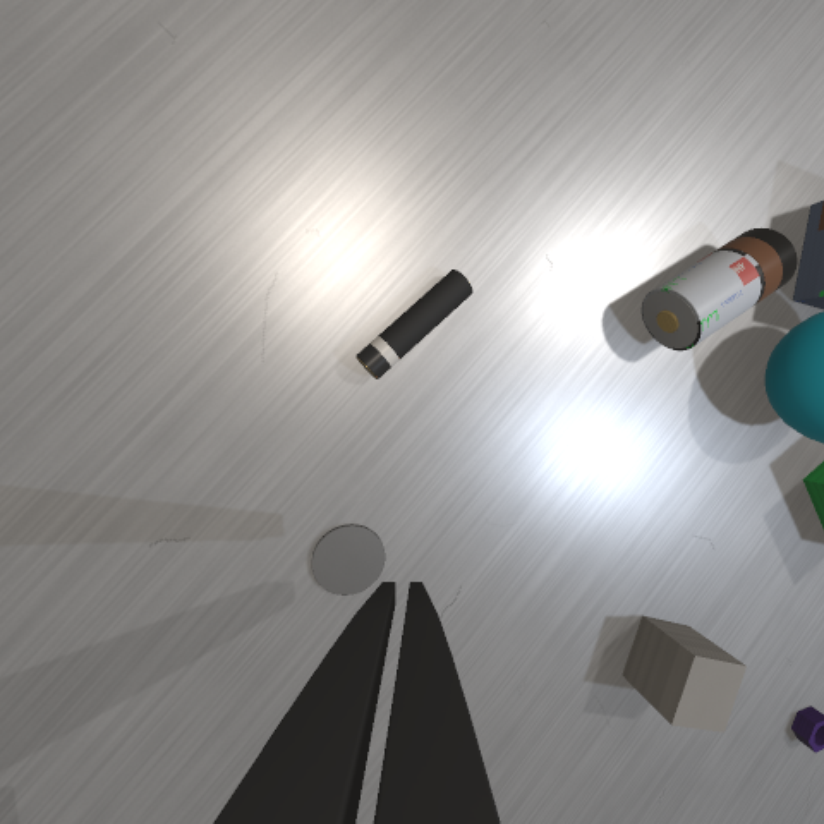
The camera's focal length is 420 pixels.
Tell me the along-axis distance from the gripper's tips to the coin.
Answer:
1.3 inches
Are the gripper fingertips closer than 3 inches to the block at [684, 675]?
Answer:
no
Please report the left/right offset of the battery at [718, 289] from the gripper.
Answer:
4.2 inches to the right
Along the tool's pointing axis, how far past the tip is the battery at [414, 323]?
Answer:
1.2 inches
